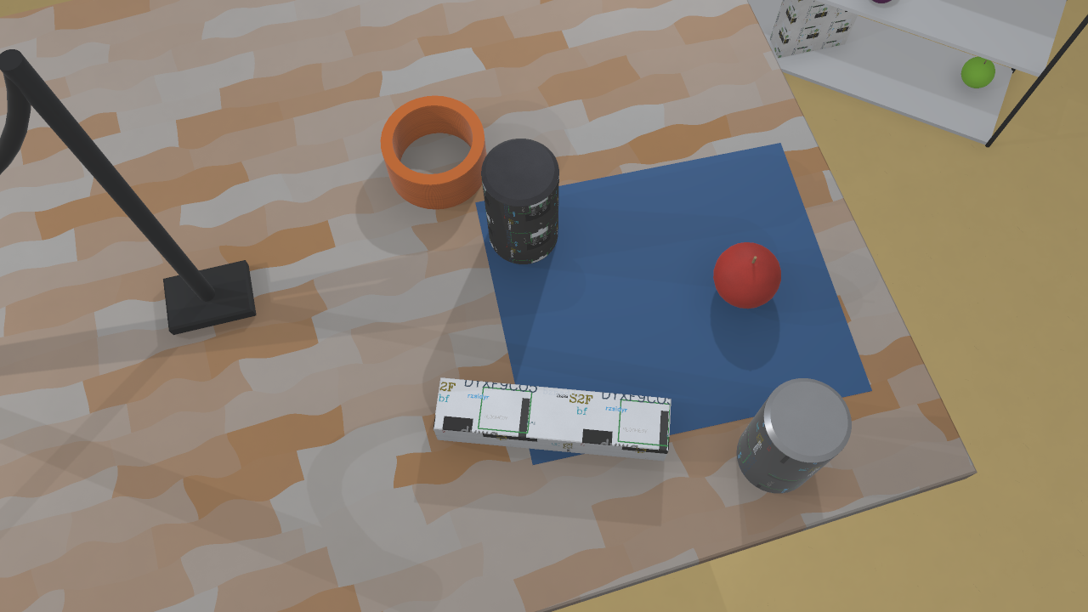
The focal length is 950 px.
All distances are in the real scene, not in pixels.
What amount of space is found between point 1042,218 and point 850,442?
140.5 centimetres

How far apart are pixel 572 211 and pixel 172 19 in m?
0.482

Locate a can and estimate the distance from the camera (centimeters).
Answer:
(793, 435), 70.8 centimeters

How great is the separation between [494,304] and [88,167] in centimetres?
36.5

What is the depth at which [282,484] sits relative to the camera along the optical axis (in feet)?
2.686

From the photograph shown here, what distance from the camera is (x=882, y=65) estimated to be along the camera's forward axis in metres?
2.106

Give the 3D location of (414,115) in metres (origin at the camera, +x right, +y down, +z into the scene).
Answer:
(-0.125, -0.184, 0.916)

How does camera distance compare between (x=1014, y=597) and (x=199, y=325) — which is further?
(x=1014, y=597)

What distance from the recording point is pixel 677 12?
1.011 metres

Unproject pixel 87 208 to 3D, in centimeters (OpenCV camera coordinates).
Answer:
(-44.5, -9.5, 92.4)

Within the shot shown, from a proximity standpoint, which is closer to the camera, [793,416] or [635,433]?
[793,416]

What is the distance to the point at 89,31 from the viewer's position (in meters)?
1.005

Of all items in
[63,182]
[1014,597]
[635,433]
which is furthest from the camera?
[1014,597]

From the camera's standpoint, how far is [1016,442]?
1786 millimetres

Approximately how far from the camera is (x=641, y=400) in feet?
2.644

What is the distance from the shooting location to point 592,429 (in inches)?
31.36

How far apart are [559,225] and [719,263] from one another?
0.525 ft

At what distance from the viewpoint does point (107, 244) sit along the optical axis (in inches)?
35.78
